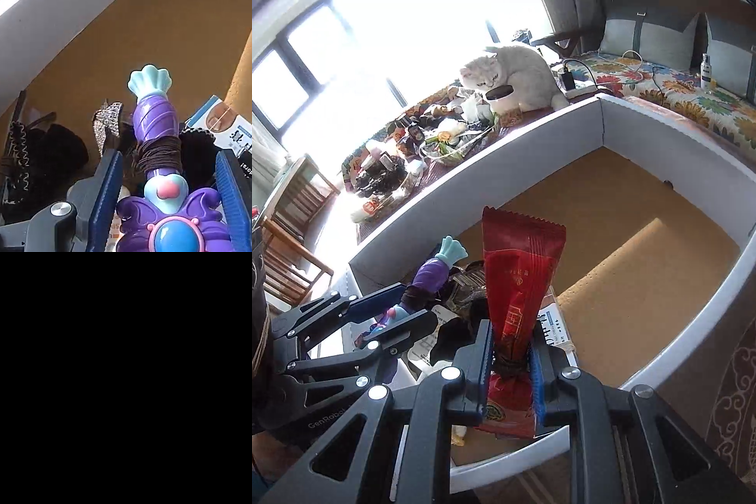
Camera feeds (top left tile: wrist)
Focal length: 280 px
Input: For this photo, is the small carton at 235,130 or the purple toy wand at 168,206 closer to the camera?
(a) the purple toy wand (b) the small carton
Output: a
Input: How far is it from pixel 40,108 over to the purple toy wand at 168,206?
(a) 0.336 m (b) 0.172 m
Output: b
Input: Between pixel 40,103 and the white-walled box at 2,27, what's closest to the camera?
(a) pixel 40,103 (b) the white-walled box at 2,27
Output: b
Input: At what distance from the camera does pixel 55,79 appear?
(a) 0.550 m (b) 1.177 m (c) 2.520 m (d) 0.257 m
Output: d
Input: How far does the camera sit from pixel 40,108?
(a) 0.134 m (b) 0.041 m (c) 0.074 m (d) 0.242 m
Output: d
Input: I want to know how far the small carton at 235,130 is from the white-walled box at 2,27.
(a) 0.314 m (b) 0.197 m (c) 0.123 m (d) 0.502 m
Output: b
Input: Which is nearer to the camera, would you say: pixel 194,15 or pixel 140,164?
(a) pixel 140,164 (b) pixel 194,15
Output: a
